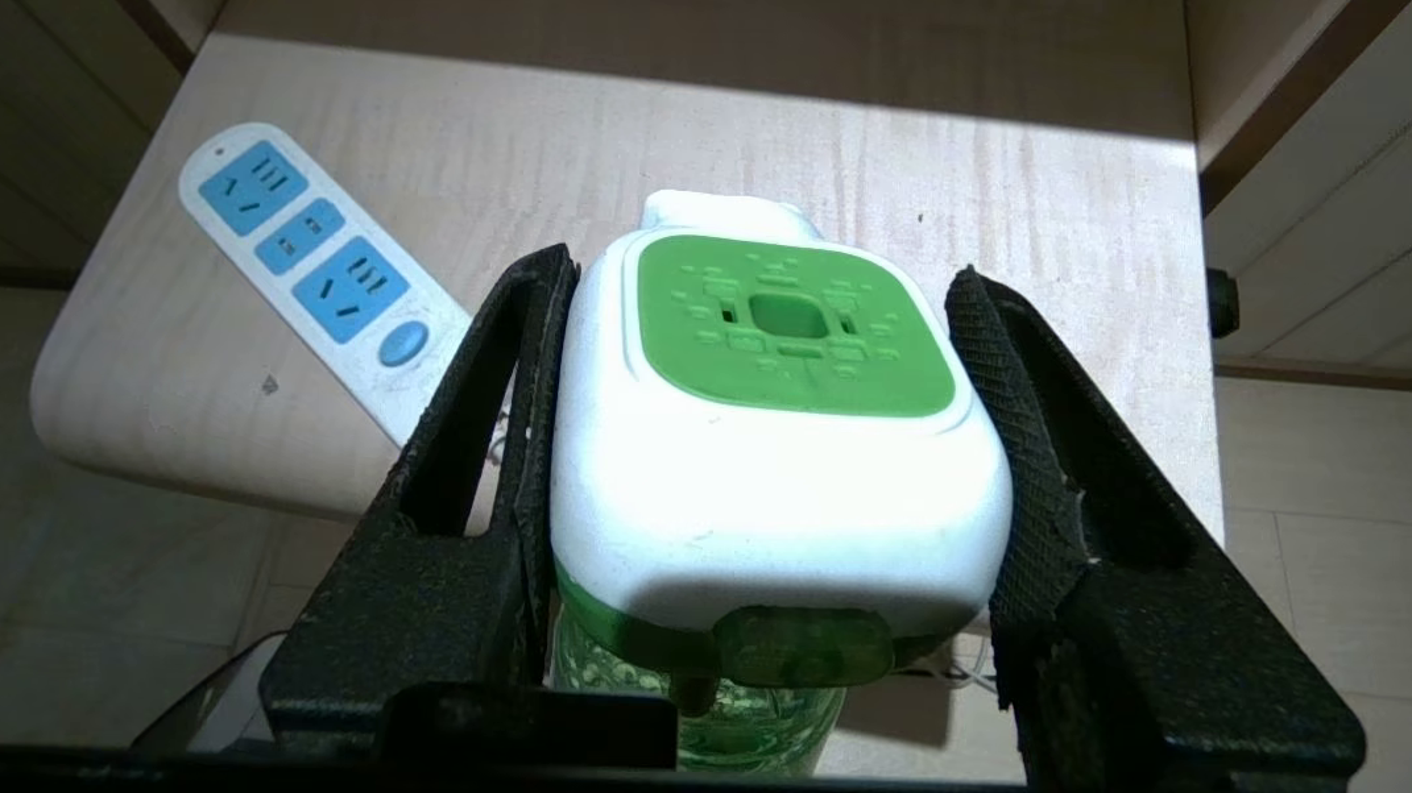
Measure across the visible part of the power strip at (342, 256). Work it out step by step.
Physical span ≈ 5.5 cm
Endpoints: (279, 314), (378, 225)
Span in pixels = √((378 - 279)² + (314 - 225)²) = 133 px
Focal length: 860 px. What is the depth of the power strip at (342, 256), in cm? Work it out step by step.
Depth = focal length · physical span / span in pixels = 860 · 5.5 / 133 = 35.6 cm
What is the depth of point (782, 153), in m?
0.379
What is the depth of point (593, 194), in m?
0.375
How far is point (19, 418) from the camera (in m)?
1.244
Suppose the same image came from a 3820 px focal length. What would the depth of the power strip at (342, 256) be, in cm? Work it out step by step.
Depth = focal length · physical span / span in pixels = 3820 · 5.5 / 133 = 158.0 cm
